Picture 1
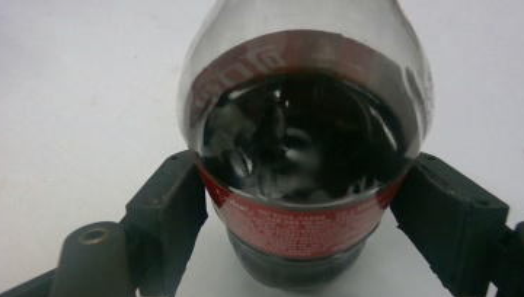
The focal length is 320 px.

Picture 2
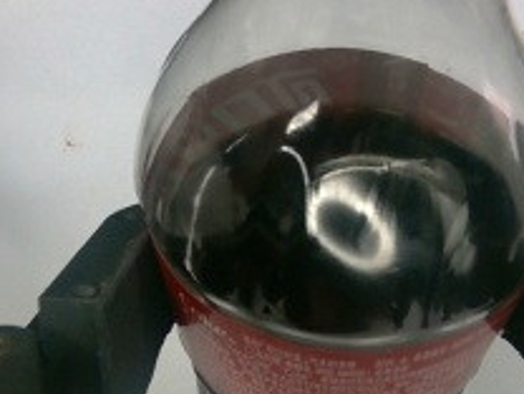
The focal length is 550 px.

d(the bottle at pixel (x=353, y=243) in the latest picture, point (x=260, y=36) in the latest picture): 2.7 cm
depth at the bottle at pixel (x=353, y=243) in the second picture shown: 6.5 cm
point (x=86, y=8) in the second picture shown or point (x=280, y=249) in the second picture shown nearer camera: point (x=280, y=249) in the second picture shown
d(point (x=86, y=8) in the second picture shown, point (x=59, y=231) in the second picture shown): 18.4 cm
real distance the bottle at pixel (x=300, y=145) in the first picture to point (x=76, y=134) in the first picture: 20.2 cm
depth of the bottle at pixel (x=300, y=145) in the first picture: 6.6 cm
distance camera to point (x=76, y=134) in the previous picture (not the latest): 21.7 cm
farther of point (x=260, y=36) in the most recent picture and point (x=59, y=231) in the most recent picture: point (x=59, y=231) in the most recent picture
